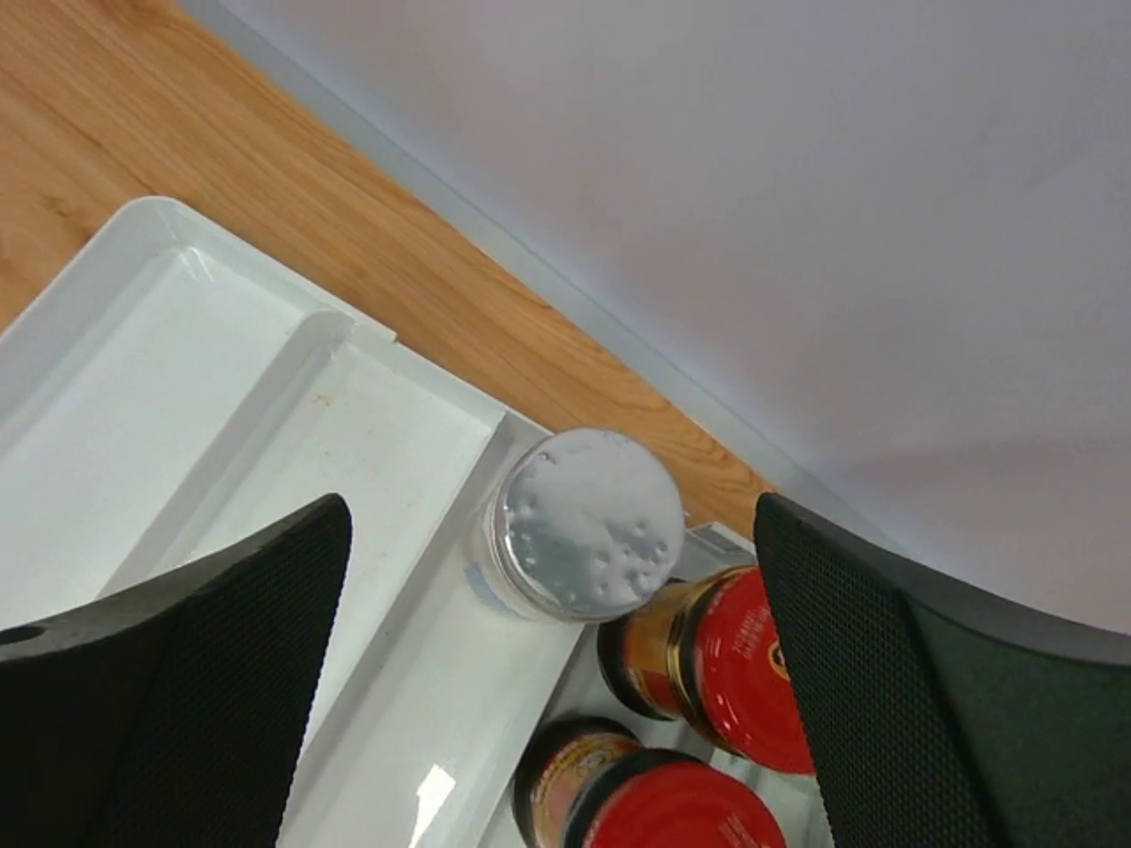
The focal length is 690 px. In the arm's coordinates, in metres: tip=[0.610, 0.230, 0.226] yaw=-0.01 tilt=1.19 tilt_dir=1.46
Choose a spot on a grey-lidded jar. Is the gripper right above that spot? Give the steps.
Grey-lidded jar: at (578, 530)
Where the gripper would land: (510, 545)
Offset right in the picture ≈ 0.020 m
Offset up in the picture ≈ 0.004 m
Picture right, in the arm's axes = (cos(yaw), sin(yaw)) = (cos(-0.01), sin(-0.01)) = (1.000, -0.010)
Picture up, in the arm's axes = (-sin(yaw), cos(yaw)) = (0.010, 1.000)
Move = offset right × picture right + offset up × picture up = 0.020 × (1.000, -0.010) + 0.004 × (0.010, 1.000) = (0.020, 0.004) m
Target = tip + move = (0.610, 0.230) + (0.020, 0.004) = (0.630, 0.234) m
Distance to move = √(0.020² + 0.004²) = 0.02040 m
Lined up (within 0.02 m)? 0.02040 ≥ 0.02, so no
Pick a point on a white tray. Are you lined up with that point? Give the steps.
White tray: at (189, 393)
Where the gripper would land: (510, 545)
Offset right in the picture ≈ -0.133 m
Offset up in the picture ≈ 0.088 m
Picture right, in the arm's axes = (cos(yaw), sin(yaw)) = (cos(-0.01), sin(-0.01)) = (1.000, -0.010)
Picture up, in the arm's axes = (-sin(yaw), cos(yaw)) = (0.010, 1.000)
Move = offset right × picture right + offset up × picture up = -0.133 × (1.000, -0.010) + 0.088 × (0.010, 1.000) = (-0.132, 0.089) m
Target = tip + move = (0.610, 0.230) + (-0.132, 0.089) = (0.478, 0.319) m
Distance to move = √((-0.132)² + 0.089²) = 0.159 m
Lined up (within 0.02 m)? 0.159 ≥ 0.02, so no
